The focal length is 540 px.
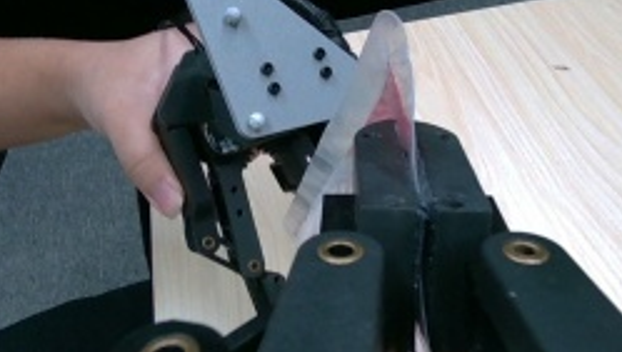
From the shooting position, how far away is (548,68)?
1.597ft

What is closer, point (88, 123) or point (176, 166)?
point (176, 166)

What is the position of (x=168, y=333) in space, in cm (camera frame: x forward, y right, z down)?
(6.4, -1.6, 1.8)

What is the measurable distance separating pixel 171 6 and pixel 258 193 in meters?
0.950

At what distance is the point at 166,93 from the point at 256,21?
0.198 ft

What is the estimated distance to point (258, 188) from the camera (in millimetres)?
426

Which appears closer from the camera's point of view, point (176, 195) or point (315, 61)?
point (315, 61)

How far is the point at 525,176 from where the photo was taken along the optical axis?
0.413 m

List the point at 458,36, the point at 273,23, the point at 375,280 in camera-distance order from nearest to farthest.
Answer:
the point at 375,280, the point at 273,23, the point at 458,36

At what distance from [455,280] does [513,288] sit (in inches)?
0.65

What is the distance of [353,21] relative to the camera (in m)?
1.347

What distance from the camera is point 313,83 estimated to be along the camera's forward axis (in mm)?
200

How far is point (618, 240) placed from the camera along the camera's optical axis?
0.372m

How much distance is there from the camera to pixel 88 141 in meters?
1.313

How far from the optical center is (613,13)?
0.532m

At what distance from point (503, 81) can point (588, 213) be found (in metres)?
0.150

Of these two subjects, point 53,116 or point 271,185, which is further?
point 271,185

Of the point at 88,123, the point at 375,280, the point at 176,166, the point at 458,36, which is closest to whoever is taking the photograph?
the point at 375,280

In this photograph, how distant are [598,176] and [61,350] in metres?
0.430

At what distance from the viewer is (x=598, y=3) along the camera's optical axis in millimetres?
544

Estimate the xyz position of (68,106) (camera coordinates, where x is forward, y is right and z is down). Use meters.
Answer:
(0.310, -0.134, -0.039)

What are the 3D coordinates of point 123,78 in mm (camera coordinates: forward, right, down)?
(268, -90, -48)

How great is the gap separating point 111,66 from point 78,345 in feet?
0.823
